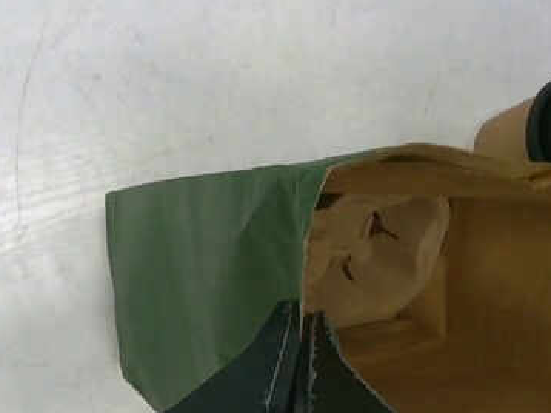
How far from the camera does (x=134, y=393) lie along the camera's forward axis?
38.5 cm

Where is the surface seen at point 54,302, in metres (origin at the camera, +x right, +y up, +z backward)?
(-0.134, -0.059, -0.375)

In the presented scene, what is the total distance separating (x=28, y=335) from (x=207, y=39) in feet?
0.728

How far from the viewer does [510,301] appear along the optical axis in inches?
13.18

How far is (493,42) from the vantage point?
0.508 m

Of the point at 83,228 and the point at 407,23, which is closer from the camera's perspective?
the point at 83,228

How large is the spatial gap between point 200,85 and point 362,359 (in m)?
0.211

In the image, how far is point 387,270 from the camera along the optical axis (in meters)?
0.379

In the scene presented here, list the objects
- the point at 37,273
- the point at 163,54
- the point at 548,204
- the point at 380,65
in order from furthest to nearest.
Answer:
1. the point at 380,65
2. the point at 163,54
3. the point at 37,273
4. the point at 548,204

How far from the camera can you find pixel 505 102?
1.663 ft

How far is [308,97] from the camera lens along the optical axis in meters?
0.445

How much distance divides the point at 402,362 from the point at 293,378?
0.252 meters

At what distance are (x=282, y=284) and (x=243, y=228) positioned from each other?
28 millimetres

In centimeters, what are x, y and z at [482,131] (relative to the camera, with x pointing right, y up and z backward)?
(16.4, 5.9, -47.3)

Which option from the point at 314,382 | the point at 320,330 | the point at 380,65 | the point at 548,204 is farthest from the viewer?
the point at 380,65

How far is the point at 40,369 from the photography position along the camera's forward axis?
369mm

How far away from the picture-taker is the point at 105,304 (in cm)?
38.5

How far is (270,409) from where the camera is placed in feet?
0.270

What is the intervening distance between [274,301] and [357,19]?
1.182ft

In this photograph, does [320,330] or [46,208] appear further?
[46,208]

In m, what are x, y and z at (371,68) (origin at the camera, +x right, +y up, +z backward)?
(0.074, 0.104, -0.465)

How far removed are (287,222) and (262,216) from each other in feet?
0.047

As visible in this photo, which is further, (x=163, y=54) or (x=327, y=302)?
(x=163, y=54)
